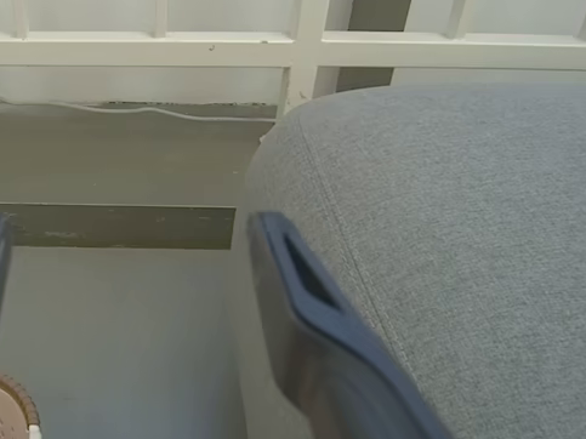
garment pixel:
No garment in this image
estimated 3D distance, the spot at pixel (407, 23) to the white railing @ (10, 50):
66 cm
